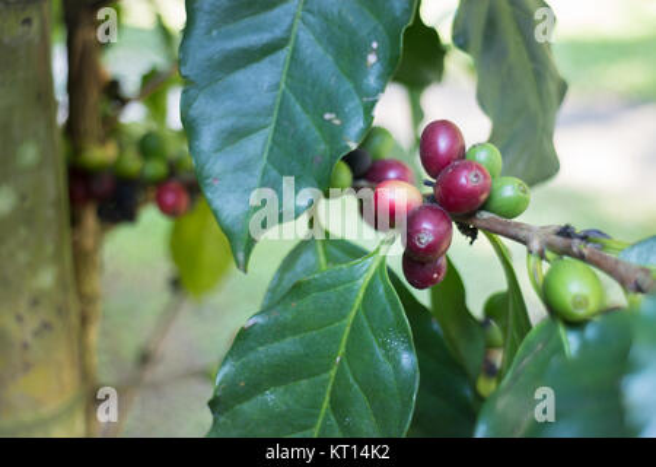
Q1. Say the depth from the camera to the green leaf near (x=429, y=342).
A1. approx. 0.303 metres

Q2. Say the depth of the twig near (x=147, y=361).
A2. approx. 0.563 metres

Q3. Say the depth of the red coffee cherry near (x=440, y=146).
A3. approx. 0.278 metres

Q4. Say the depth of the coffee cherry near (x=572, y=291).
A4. approx. 0.236 metres

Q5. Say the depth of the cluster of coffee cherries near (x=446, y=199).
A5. approx. 0.263 metres

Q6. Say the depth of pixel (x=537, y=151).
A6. approx. 0.342 metres

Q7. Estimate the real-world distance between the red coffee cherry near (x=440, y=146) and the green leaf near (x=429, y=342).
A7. approx. 0.059 metres

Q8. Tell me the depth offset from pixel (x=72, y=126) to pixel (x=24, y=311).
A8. approx. -0.087 metres

